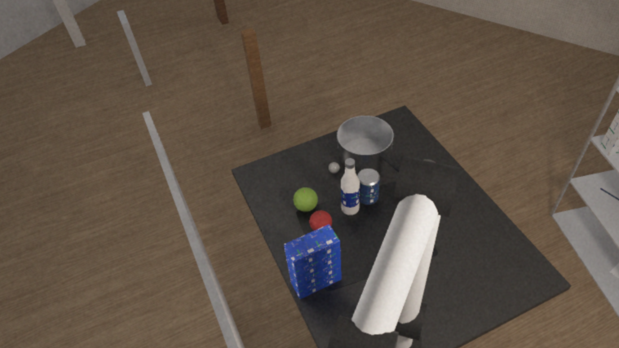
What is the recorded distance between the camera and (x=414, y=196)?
0.87 metres

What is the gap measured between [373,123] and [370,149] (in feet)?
0.32

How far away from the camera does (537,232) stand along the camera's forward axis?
2.55 metres

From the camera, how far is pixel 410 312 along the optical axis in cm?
115.6

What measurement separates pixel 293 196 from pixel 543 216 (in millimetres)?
1577

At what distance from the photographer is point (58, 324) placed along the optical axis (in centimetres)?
239.2

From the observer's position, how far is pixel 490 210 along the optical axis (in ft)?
5.39

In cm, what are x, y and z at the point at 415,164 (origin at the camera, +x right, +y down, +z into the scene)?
(19.1, -1.8, 88.7)

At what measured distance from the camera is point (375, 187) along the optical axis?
5.340 ft

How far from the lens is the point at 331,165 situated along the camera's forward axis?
69.94 inches

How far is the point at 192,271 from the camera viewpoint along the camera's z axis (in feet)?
8.32

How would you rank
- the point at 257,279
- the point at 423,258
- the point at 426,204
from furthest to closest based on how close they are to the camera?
the point at 257,279
the point at 423,258
the point at 426,204

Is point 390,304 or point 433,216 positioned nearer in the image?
point 390,304

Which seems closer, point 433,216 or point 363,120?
point 433,216

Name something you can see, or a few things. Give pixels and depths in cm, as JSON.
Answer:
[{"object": "box", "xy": [314, 261], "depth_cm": 136.2}, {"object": "bottle", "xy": [350, 189], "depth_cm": 156.8}, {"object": "pot", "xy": [366, 142], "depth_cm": 188.8}]

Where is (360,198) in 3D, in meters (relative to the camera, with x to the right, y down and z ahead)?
(0.173, 0.083, 1.683)

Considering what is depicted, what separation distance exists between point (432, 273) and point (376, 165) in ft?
1.43

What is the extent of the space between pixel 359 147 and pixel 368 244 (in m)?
0.43
